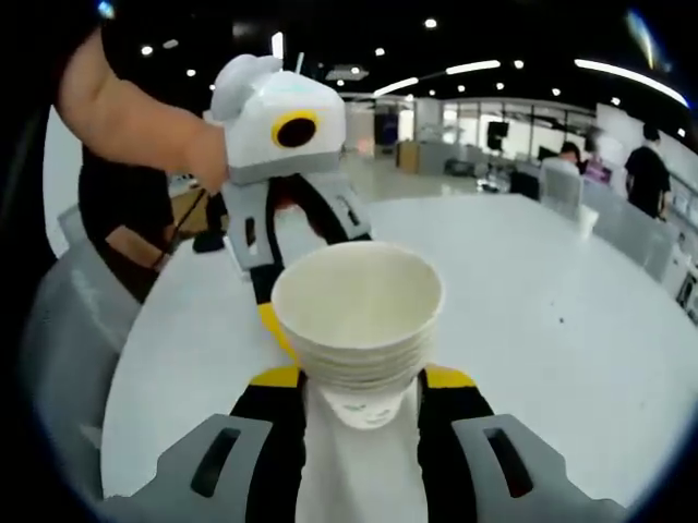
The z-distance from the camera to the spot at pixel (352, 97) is 198.9 inches.
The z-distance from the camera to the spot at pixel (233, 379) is 7.1 inches.
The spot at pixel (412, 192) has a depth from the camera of 140.7 inches.
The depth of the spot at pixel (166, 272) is 13.5 inches.
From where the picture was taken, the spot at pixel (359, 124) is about 203.4 inches away.
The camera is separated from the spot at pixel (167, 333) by 8.6 inches.
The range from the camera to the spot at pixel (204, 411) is 5.7 inches.
